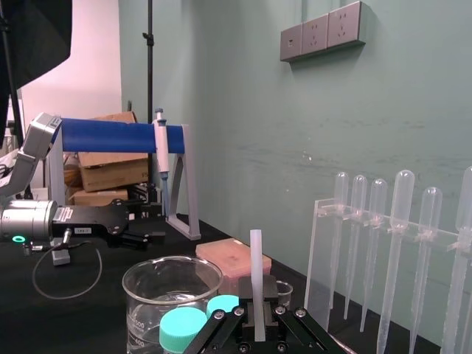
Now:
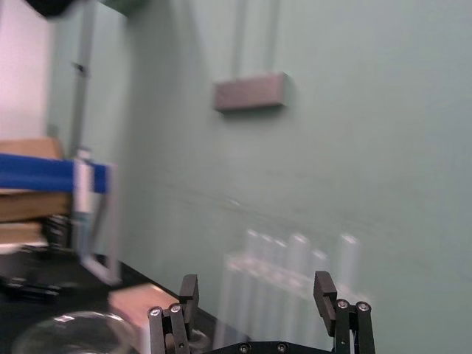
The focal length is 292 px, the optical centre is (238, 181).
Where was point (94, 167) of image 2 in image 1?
[170, 128]
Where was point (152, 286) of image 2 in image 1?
[232, 240]
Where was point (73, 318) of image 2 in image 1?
[166, 260]
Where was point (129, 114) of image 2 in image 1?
[195, 79]
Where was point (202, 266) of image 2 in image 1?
[277, 224]
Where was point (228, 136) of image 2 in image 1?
[298, 88]
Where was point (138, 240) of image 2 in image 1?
[213, 202]
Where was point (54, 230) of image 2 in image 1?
[140, 196]
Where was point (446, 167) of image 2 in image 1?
out of view
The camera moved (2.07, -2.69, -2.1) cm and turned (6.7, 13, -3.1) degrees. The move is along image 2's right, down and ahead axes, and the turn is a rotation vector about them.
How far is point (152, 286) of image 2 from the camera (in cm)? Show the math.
Same point in image 1: (232, 240)
Lens distortion: small
With the camera's turn undone = (232, 240) rotated by (-6.7, -13, 3.1) degrees = (158, 277)
Parallax in y = 277 - 286 = -9 px, too small to triangulate
Depth by eye ≈ 54.4 cm
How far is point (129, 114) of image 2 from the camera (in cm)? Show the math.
Same point in image 1: (195, 79)
Lens distortion: small
With the camera's turn undone = (195, 79) rotated by (-6.7, -13, 3.1) degrees = (131, 107)
Parallax in y = 107 - 114 = -7 px, too small to triangulate
Depth by eye ≈ 138.7 cm
